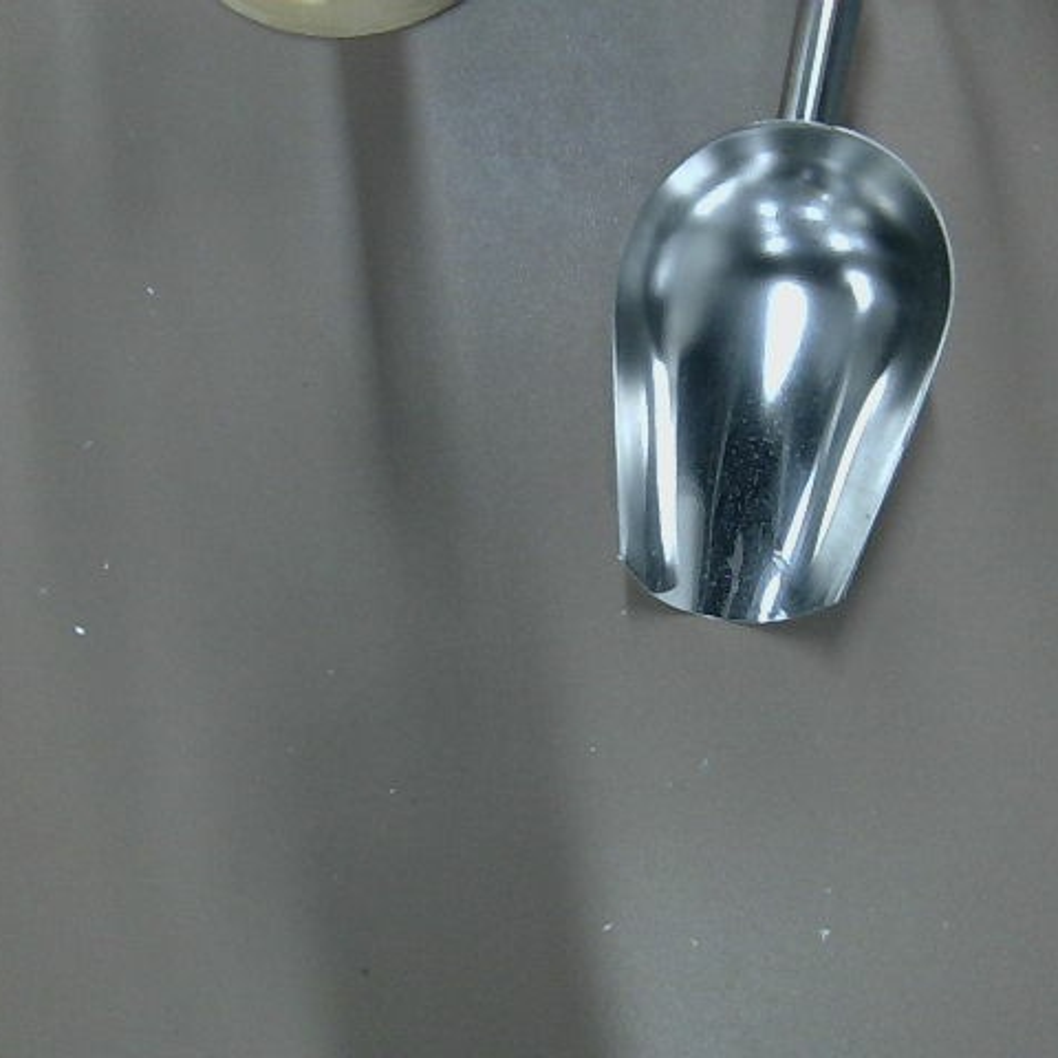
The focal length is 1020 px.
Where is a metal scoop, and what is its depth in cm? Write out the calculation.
Location: (785, 263)
Endpoints: (783, 104), (783, 618)
Size in the image = 618 - 104 = 514 px
Actual size ~ 15.4 cm
Depth = focal length * actual size / size in the image = 1020 * 15.4 / 514 = 30.6 cm
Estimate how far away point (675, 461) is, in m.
0.31
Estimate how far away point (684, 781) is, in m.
0.33
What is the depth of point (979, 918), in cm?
31.4
